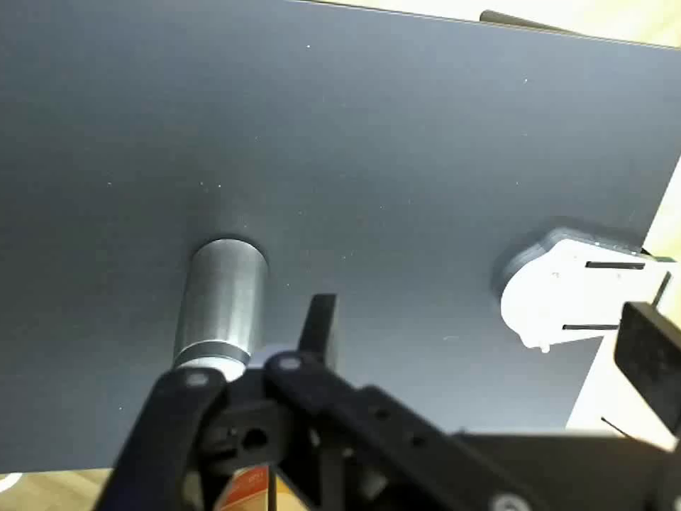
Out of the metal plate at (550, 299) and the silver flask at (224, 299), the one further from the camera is the metal plate.
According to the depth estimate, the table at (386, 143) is 62.6 centimetres from the camera.
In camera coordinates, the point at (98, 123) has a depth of 58.3 centimetres.
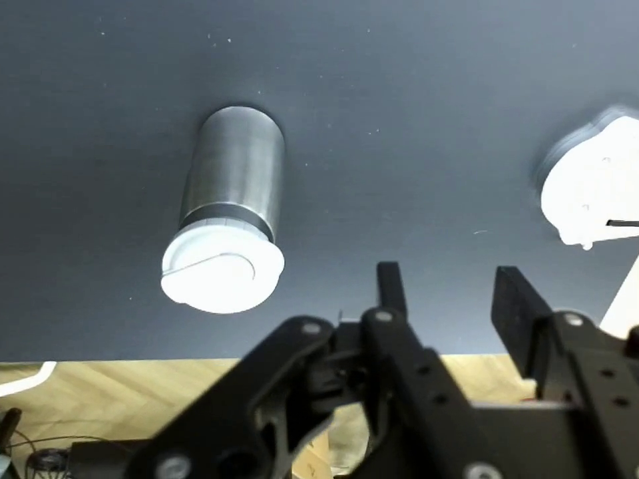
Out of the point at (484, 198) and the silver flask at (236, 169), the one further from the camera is the point at (484, 198).
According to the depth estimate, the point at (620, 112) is 57.5 centimetres from the camera.
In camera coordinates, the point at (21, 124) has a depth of 55.3 centimetres.
